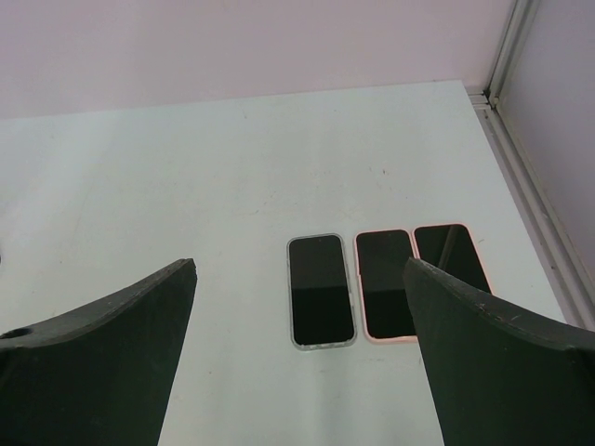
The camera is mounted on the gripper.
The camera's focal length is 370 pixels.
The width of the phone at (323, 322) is 7 cm.
